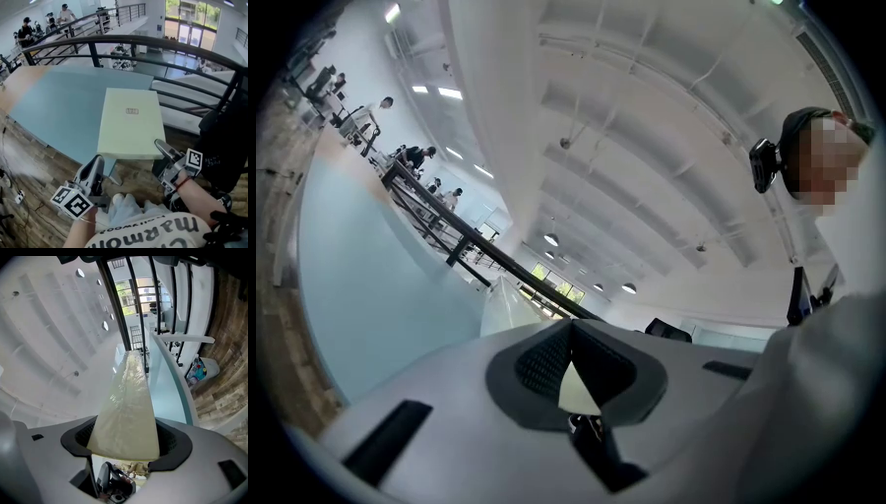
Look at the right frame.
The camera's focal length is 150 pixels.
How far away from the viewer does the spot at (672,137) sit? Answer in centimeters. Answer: roughly 158.6 centimeters
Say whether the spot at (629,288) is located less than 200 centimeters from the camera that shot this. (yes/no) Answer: no
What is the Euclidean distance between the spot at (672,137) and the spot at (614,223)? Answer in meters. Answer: roughly 2.711 meters
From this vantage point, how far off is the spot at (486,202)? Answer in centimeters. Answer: roughly 484.4 centimeters
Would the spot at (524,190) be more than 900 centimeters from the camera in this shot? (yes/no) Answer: no
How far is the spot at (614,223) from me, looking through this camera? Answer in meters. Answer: roughly 4.153 meters
